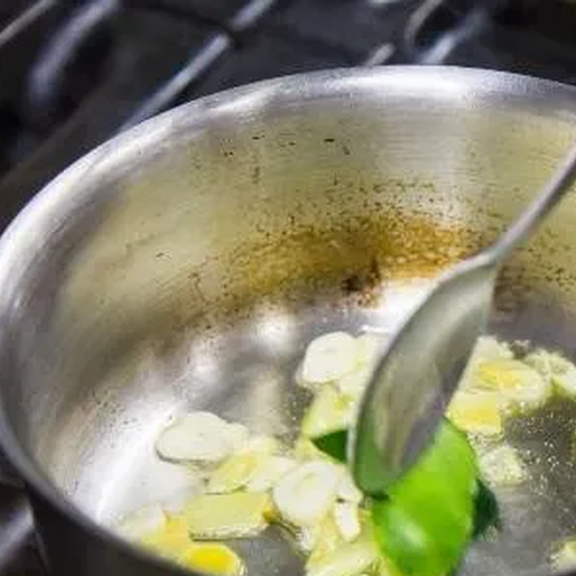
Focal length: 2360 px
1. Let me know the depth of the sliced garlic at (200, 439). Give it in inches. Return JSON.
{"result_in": 21.2}
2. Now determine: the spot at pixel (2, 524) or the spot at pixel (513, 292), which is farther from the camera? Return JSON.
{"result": "spot at pixel (513, 292)"}
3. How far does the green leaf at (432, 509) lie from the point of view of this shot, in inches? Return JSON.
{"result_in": 18.9}
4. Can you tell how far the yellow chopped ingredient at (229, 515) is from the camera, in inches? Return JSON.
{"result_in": 20.3}
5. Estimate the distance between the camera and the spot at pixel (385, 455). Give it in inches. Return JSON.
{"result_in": 18.6}
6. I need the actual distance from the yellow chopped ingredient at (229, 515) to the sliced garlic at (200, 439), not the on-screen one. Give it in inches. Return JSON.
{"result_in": 1.1}
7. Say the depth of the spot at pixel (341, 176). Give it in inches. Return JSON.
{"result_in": 21.6}
